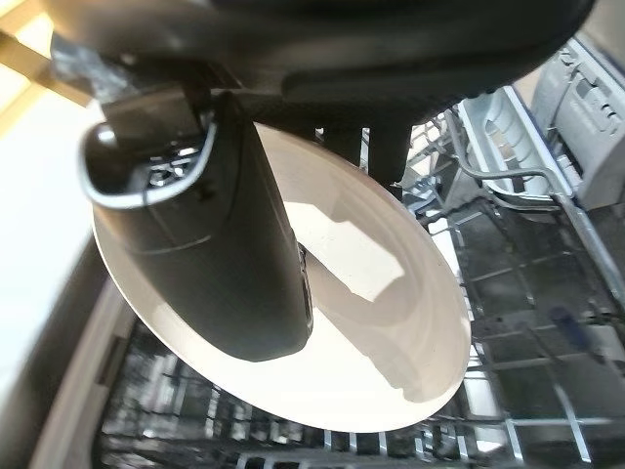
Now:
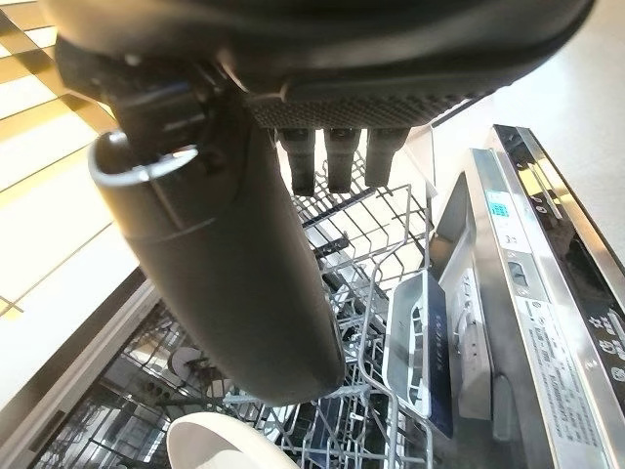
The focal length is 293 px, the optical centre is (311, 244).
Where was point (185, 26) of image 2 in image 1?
on the gripper
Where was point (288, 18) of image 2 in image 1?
on the gripper
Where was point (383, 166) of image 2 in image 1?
moved
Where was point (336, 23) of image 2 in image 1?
on the gripper
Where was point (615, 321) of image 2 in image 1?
out of view
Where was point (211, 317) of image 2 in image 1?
on the gripper
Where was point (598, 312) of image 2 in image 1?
out of view
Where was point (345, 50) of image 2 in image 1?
on the gripper
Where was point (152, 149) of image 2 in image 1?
on the gripper
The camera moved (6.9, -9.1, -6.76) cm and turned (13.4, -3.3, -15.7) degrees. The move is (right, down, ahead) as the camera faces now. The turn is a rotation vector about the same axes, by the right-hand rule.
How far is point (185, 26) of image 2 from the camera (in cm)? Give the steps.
In image 1: it moves with the camera, so can't triangulate
Depth by eye ~ 4.0 cm
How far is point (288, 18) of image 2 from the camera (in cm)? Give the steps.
In image 1: it moves with the camera, so can't triangulate
Depth by eye ~ 4.0 cm
